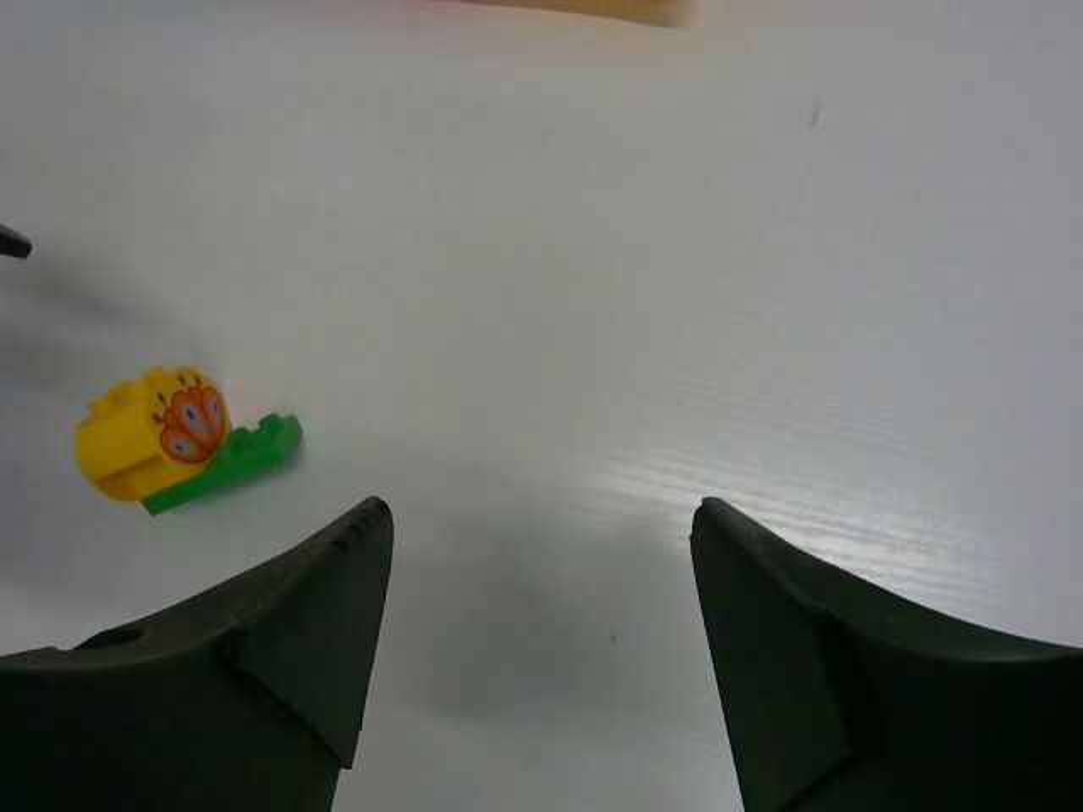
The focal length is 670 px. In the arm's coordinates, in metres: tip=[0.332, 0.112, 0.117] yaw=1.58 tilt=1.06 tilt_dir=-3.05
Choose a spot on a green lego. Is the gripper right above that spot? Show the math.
Green lego: pixel (246, 455)
Spot straight below the gripper: (589, 533)
Gap right in the picture ≈ -0.140 m
Gap up in the picture ≈ 0.031 m
Picture right, in the arm's axes = (cos(yaw), sin(yaw)) = (cos(1.58), sin(1.58)) = (-0.009, 1.000)
Picture up, in the arm's axes = (-sin(yaw), cos(yaw)) = (-1.000, -0.009)
Move = gap right × picture right + gap up × picture up = -0.140 × (-0.009, 1.000) + 0.031 × (-1.000, -0.009) = (-0.030, -0.140) m
New position = tip + move = (0.332, 0.112) + (-0.030, -0.140) = (0.302, -0.028) m
Distance to move = √((-0.030)² + (-0.140)²) = 0.143 m
Lined up (within 0.02 m)? 0.143 ≥ 0.02, so no
